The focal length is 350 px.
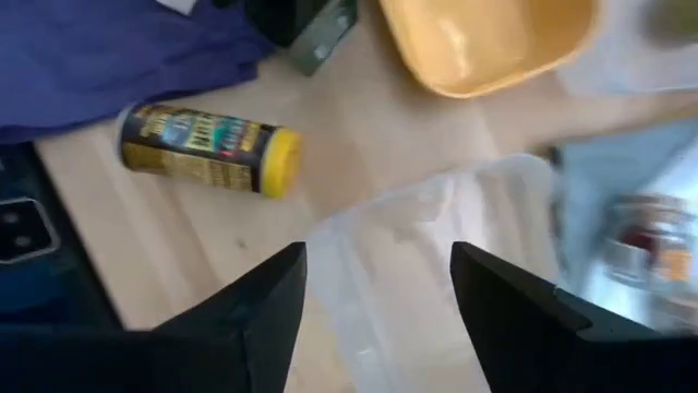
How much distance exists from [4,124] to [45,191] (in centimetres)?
5.8

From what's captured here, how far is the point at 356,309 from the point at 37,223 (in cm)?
24.8

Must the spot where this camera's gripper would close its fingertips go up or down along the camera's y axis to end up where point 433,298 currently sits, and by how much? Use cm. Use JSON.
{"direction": "down", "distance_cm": 6.1}

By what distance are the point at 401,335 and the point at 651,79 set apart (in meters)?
0.259

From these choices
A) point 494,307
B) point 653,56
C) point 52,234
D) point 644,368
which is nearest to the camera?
point 644,368

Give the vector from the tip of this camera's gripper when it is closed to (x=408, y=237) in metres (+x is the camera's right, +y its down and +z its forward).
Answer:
(0.034, 0.013, 0.159)

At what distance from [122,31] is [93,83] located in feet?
0.146

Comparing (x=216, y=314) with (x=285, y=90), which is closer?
(x=216, y=314)

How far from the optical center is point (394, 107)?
0.257m

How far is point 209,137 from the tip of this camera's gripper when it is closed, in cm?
16.1

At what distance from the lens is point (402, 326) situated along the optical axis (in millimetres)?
277

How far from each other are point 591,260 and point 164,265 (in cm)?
32.5

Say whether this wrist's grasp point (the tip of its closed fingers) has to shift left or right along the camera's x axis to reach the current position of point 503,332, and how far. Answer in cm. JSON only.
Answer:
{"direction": "right", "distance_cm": 2.5}

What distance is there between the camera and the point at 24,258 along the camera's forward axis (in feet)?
0.802

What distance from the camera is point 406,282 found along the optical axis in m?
0.272

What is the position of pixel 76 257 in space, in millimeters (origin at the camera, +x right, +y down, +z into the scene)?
(-220, 50, 281)

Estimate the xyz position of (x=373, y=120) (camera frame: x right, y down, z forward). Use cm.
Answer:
(1.7, -5.5, 25.9)

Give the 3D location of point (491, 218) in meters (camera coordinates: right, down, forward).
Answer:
(0.106, 0.018, 0.262)

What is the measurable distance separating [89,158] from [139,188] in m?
0.045

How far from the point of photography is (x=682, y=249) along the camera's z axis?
0.215 meters

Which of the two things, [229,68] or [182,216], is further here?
[182,216]

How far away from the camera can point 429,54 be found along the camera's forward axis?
9.80 inches

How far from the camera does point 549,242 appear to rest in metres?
0.252

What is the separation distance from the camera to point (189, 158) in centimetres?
22.1

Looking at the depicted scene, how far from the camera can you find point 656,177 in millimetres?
241

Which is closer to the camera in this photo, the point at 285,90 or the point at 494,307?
the point at 494,307

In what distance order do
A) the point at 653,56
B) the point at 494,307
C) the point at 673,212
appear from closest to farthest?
the point at 494,307, the point at 673,212, the point at 653,56
